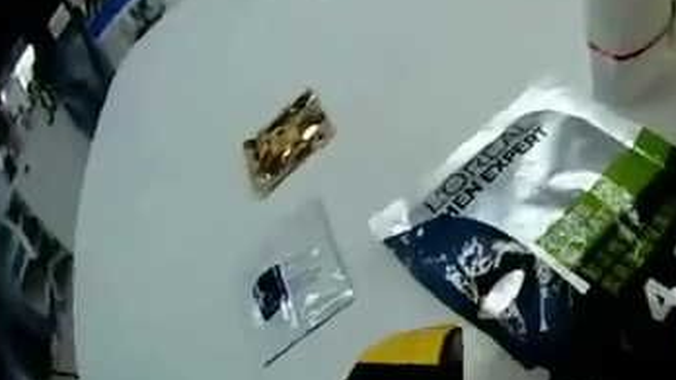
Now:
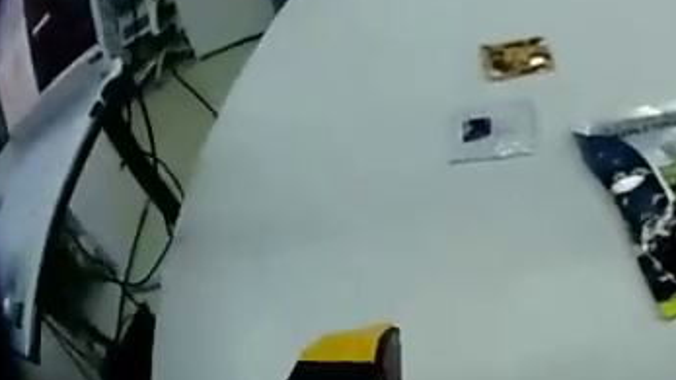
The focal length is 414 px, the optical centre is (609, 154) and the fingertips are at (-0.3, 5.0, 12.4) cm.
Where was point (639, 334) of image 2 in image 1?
out of view
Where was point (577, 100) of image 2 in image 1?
[376, 174]
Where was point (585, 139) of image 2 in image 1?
[404, 242]
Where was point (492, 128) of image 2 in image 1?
[285, 281]
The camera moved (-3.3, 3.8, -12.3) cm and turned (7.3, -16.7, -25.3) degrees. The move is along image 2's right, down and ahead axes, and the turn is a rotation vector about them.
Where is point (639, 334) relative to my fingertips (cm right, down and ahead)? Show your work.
Match in image 1: out of view, so can't triangulate
Depth by eye ≈ 20.1 cm
Right of the camera ≈ 1.6 cm
Down from the camera ≈ 9.3 cm
From the fingertips = (right, down, depth) − fingertips = (1.6, 9.3, 20.1) − (-0.3, 5.0, 12.4) = (1.9, 4.3, 7.7) cm
If I closed now, would that point be between the fingertips? no
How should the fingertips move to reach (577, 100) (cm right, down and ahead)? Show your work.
Match in image 1: (376, 174)
Lens distortion: too large to triangulate
Depth by eye ≈ 33.1 cm
Right of the camera = (x − centre x) × depth ÷ focal length = (577 − 609) × 33.1 ÷ 414 = -2.6 cm
Down from the camera = (y − centre y) × depth ÷ focal length = (100 − 154) × 33.1 ÷ 414 = -4.3 cm
From the fingertips = (right, down, depth) − fingertips = (-2.6, -4.3, 33.1) − (-0.3, 5.0, 12.4) = (-2.3, -9.3, 20.7) cm
If I closed now, would that point be between the fingertips? no
